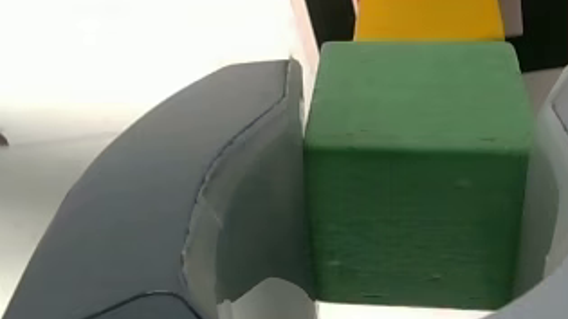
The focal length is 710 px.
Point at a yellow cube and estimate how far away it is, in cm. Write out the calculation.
Location: (449, 6)
Edge pixels: (359, 7), (498, 7)
Span in pixels = 498 - 359 = 139 px
True span ~ 4.0 cm
Distance = focal length * true span / span in pixels = 710 * 4.0 / 139 = 20.4 cm
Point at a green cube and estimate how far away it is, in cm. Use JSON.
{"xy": [388, 204], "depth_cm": 11.5}
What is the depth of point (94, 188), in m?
0.090
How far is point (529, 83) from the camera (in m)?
0.282
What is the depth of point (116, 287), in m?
0.076
